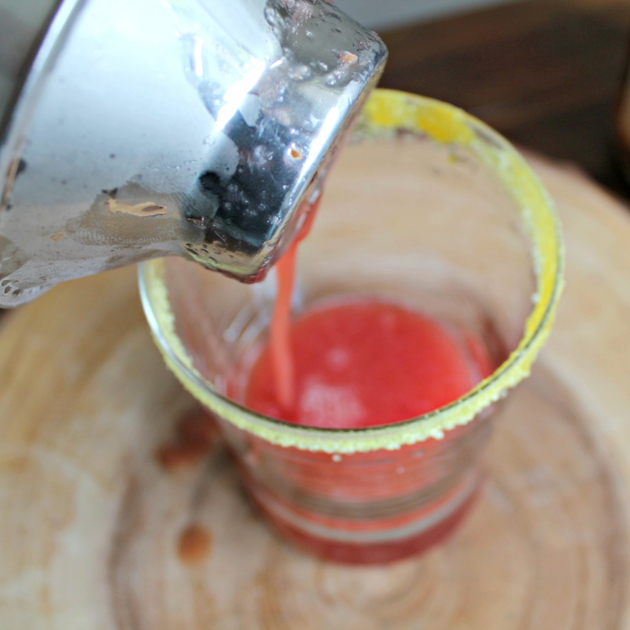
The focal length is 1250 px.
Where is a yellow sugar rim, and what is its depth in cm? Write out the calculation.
Position in the image: (476, 399)
Edge pixels: (234, 422), (536, 180)
Apparent size = sqrt((536 - 234)^2 + (422 - 180)^2) = 387 px
Real size: about 7.4 cm
Depth = focal length * real size / apparent size = 1250 * 7.4 / 387 = 23.9 cm
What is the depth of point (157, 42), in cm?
18.7
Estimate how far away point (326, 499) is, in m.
0.27
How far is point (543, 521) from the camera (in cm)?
28.3
